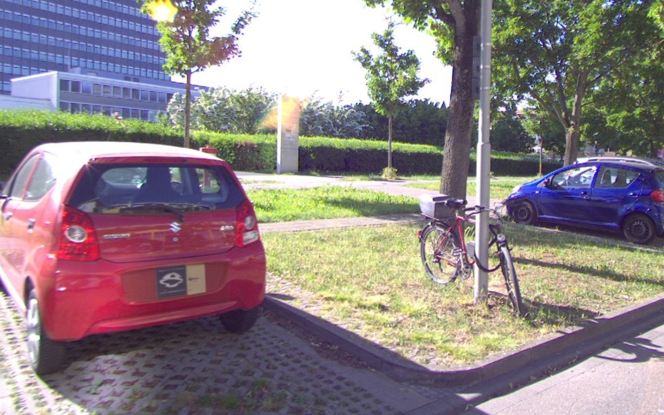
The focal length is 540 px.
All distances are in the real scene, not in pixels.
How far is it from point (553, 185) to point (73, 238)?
9.74 meters

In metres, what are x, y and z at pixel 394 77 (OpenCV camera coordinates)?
(2.63, -5.24, 22.26)

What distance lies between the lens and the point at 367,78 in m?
22.7

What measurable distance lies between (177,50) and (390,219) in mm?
7419

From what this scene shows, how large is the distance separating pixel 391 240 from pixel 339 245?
128 cm

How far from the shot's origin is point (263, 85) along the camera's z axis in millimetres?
49129

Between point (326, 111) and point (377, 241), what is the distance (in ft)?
148

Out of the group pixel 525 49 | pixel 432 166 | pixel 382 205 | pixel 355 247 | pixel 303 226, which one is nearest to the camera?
pixel 355 247

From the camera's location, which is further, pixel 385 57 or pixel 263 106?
pixel 263 106

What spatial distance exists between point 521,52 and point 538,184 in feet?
37.7

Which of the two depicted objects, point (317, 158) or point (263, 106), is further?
point (263, 106)

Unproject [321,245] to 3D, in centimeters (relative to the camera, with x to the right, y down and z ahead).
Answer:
(-13, 50, 760)

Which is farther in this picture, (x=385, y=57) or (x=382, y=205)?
(x=385, y=57)

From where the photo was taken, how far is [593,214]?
1034 centimetres

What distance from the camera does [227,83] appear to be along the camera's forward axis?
4149cm

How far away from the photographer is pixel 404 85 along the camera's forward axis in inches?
827

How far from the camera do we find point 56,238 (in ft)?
11.6

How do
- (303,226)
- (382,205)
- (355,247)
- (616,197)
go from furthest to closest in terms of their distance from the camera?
(382,205), (616,197), (303,226), (355,247)

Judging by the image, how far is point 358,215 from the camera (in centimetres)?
1076

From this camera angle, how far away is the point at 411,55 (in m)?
21.2

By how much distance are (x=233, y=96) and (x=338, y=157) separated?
23622 millimetres

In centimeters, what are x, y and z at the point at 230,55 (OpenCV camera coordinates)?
(-290, -417, 1533)

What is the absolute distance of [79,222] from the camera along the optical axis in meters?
3.57
